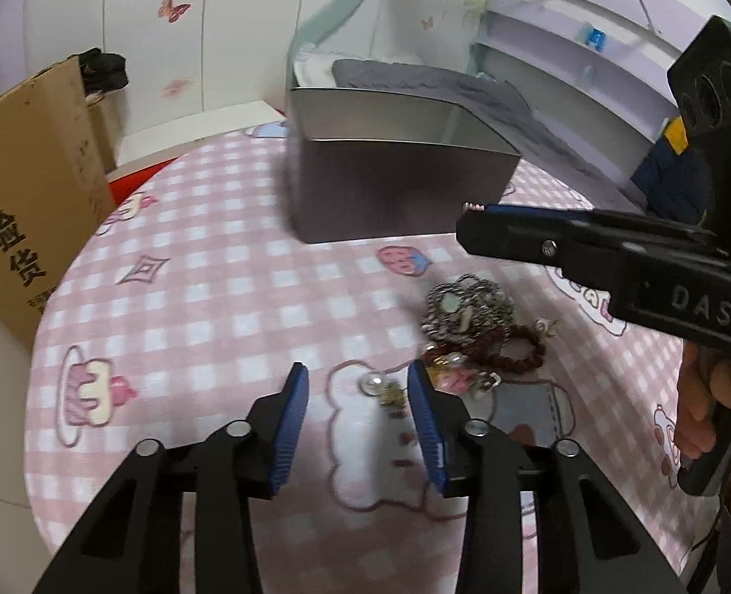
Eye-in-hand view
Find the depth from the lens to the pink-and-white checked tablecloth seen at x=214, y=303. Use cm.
It's about 14.5 cm away.
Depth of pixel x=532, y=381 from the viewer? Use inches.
5.8 in.
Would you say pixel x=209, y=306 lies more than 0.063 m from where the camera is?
Yep.
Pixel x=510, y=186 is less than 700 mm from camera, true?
Yep.
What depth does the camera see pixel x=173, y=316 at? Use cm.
Estimated at 13.6 cm.
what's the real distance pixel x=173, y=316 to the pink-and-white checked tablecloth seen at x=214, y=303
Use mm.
I get 23 mm.
